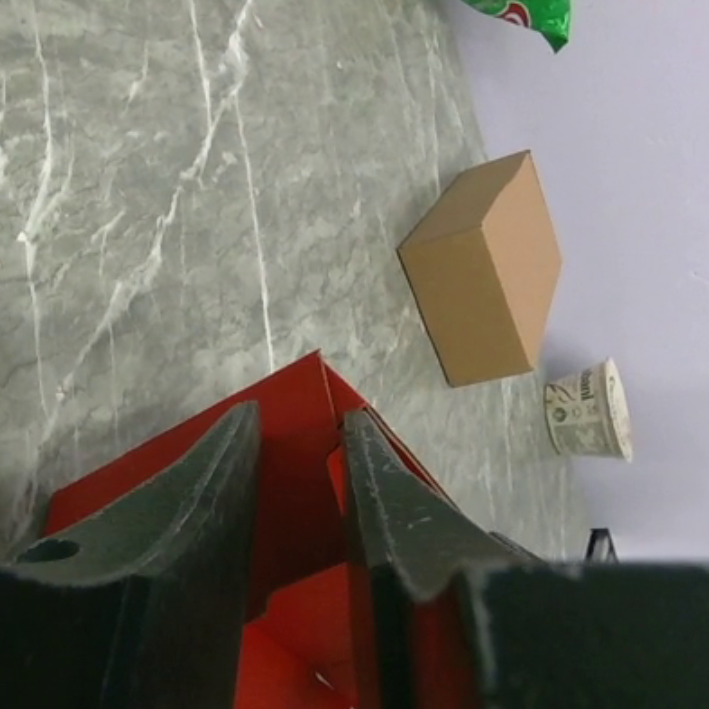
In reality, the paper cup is 7.1cm wide.
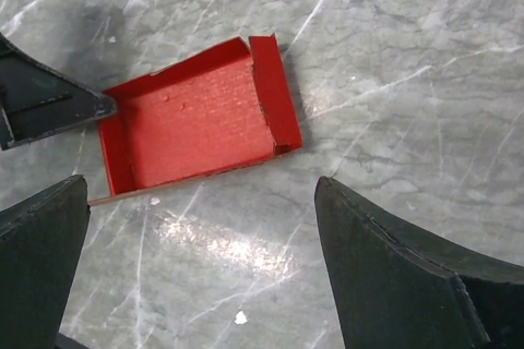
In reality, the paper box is 8.4cm wide.
